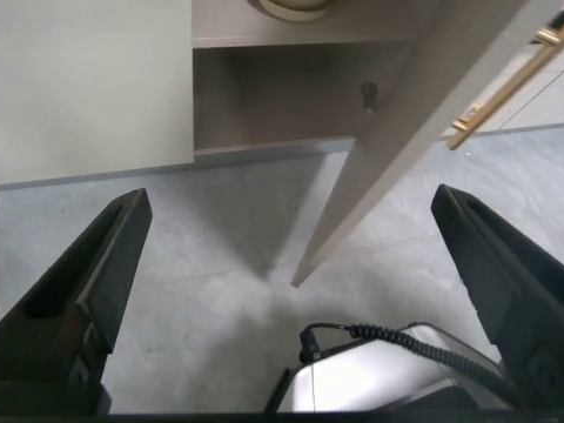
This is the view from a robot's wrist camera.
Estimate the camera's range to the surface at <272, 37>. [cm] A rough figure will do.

Approximately 57 cm.

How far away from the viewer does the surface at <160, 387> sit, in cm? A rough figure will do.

Approximately 72 cm.

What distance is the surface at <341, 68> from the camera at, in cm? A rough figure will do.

Approximately 92 cm.

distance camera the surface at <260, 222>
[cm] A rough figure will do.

Approximately 90 cm.

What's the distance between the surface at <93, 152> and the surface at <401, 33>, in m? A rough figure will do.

Approximately 0.58 m.

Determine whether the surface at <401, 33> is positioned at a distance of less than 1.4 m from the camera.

Yes.

